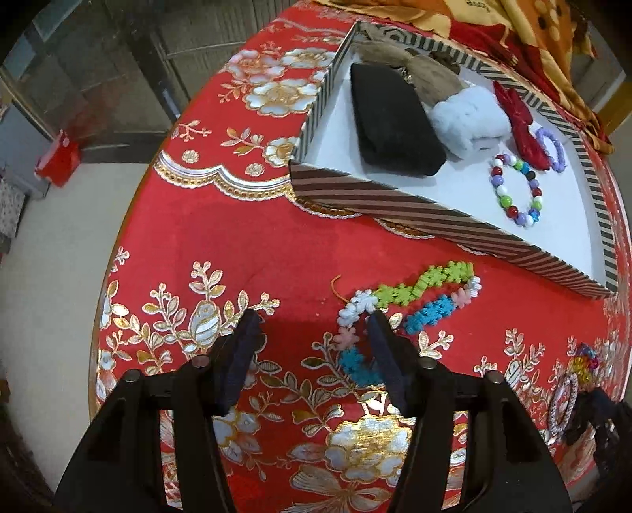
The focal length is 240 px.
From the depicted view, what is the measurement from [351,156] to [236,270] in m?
0.102

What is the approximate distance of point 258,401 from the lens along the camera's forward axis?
11.5 centimetres

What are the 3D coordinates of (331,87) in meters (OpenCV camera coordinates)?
(0.013, -0.123, 0.144)

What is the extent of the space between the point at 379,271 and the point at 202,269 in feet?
0.335

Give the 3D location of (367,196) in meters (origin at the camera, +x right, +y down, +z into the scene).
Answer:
(0.027, -0.031, 0.116)

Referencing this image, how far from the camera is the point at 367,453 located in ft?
0.347

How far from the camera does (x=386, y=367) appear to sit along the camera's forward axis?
88mm

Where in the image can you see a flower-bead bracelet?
(418, 294)

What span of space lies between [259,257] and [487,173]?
0.601 ft

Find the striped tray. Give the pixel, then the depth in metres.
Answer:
[434, 215], 0.111 metres

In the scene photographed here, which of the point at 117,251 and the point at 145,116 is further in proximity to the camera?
the point at 145,116

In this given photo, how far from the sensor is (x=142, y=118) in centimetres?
88.7

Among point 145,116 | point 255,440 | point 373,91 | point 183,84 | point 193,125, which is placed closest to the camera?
point 255,440

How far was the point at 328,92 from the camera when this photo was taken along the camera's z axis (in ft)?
0.457

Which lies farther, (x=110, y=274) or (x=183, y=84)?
(x=183, y=84)

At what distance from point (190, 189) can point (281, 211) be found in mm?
65

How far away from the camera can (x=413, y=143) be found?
120 mm

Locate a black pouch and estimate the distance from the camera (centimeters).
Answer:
[390, 122], 11.9 centimeters

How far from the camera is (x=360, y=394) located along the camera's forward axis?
0.116 metres

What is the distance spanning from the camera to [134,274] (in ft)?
0.408
